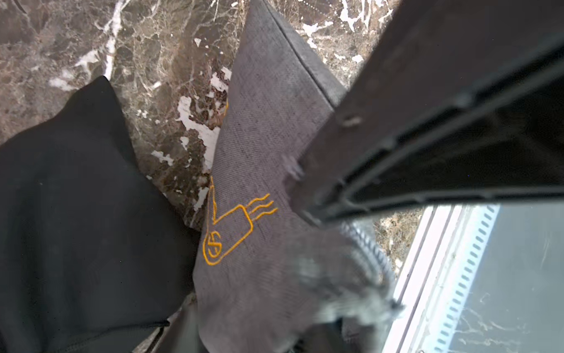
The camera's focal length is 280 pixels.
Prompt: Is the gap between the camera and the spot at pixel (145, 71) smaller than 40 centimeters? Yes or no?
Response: Yes

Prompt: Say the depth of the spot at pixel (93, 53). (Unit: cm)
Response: 21.0

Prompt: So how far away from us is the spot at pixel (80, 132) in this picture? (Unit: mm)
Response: 157

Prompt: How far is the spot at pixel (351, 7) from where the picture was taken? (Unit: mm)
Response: 311

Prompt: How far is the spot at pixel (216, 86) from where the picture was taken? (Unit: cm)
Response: 25.6

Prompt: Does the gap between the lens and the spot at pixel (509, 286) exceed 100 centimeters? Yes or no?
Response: No

